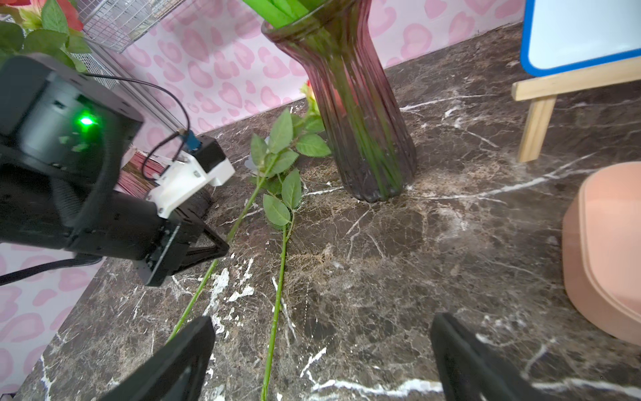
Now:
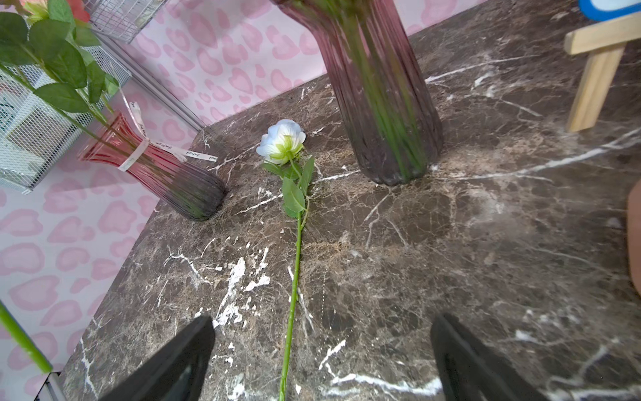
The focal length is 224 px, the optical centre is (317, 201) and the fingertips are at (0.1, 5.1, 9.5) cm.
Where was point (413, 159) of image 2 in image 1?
[391, 179]
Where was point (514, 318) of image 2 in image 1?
[475, 323]
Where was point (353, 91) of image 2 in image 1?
[338, 116]
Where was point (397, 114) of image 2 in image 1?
[376, 139]
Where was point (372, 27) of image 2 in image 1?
[355, 67]
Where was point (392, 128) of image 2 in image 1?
[372, 150]
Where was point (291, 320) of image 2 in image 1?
[274, 330]
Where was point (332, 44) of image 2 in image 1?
[321, 78]
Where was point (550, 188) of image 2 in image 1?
[504, 210]
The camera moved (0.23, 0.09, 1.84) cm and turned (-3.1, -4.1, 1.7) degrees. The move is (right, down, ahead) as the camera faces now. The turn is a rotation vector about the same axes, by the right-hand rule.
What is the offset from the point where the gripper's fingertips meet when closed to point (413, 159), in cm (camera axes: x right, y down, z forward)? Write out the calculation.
Same point in image 1: (391, 179)
Lens distortion: small
Corrected for the turn = (391, 179) rotated by (3.1, 4.1, -1.7) degrees = (409, 163)
Parallax in x = 409 - 413 = -4 px, too small to triangulate
Depth by eye ≈ 24.5 cm
Right of the camera ≈ 10.5 cm
Down from the camera ≈ -4.3 cm
From the fingertips = (right, down, depth) - fingertips = (10.5, -4.3, 24.5) - (0.1, 5.1, 9.5) = (10.4, -9.4, 15.0) cm
Between the fingers? no
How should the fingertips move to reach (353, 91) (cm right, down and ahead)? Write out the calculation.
Same point in image 1: (338, 116)
Lens distortion: small
Corrected for the turn = (338, 116) rotated by (3.1, 4.1, -1.7) degrees = (352, 100)
Parallax in y = 100 - 91 = 9 px, too small to triangulate
Depth by eye ≈ 20.7 cm
Right of the camera ≈ 3.3 cm
Down from the camera ≈ -9.4 cm
From the fingertips = (right, down, depth) - fingertips = (3.3, -9.4, 20.7) - (0.1, 5.1, 9.5) = (3.2, -14.5, 11.2) cm
Between the fingers? no
